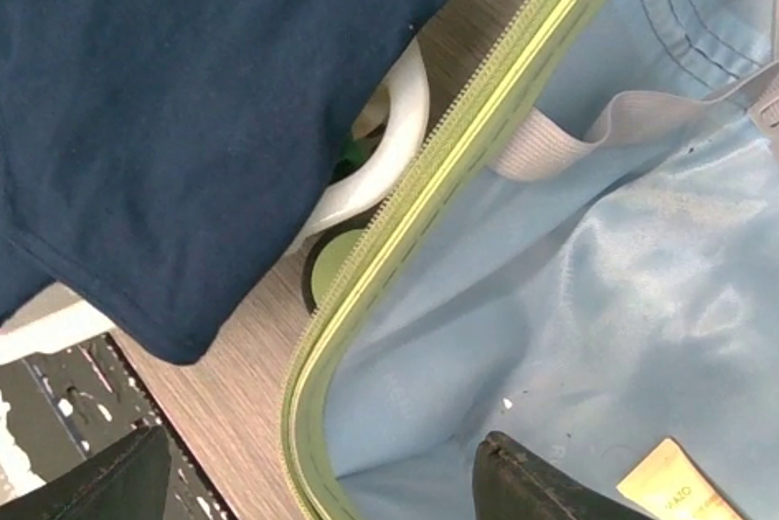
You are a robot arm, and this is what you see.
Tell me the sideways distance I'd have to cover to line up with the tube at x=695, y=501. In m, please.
0.149 metres to the right, approximately.

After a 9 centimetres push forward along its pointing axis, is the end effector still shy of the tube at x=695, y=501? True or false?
false

